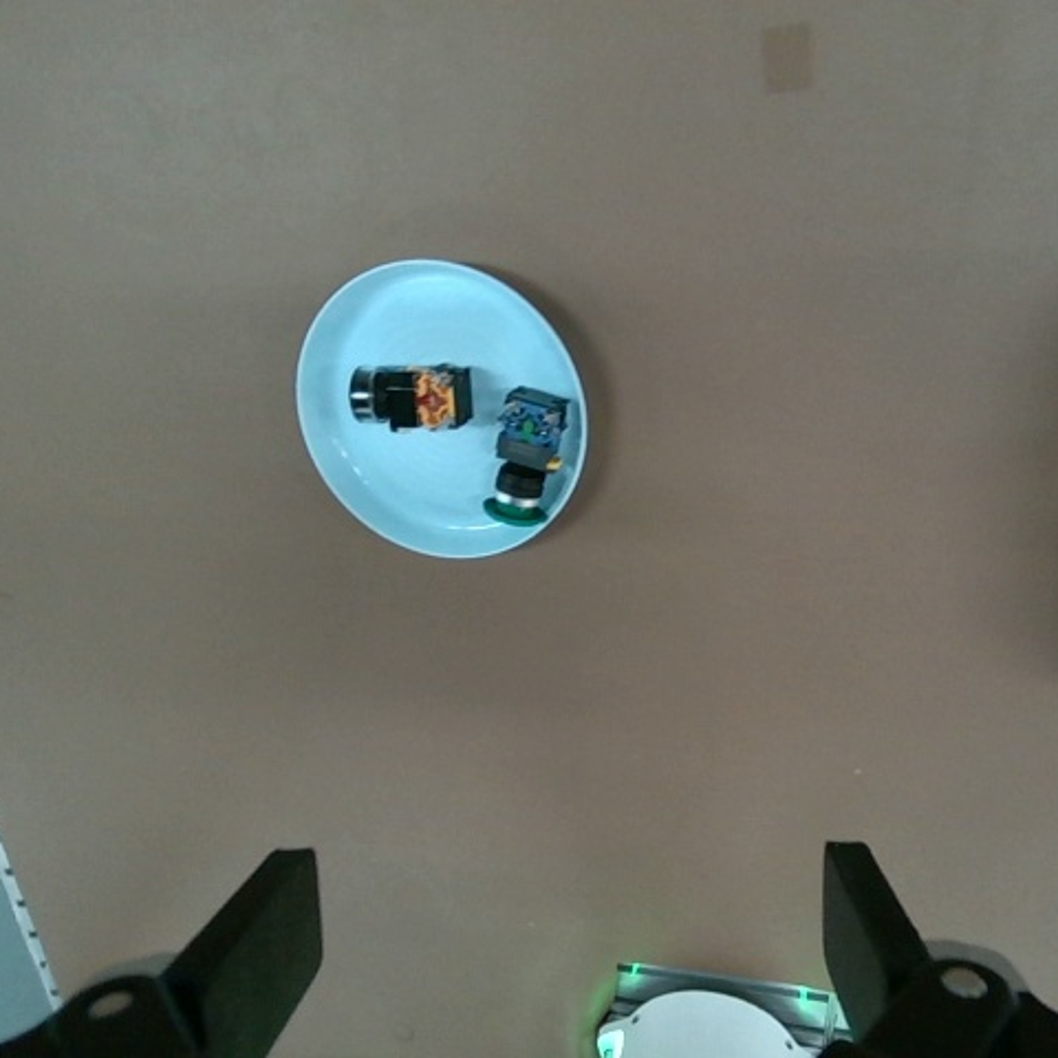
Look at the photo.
Tell me the width of the light blue plate at pixel x=415, y=486 in the real world. Use cm. -> 18.2
Tell me how far into the scene the light blue plate at pixel x=415, y=486 sits, measured from the camera. Use cm. -> 55.8
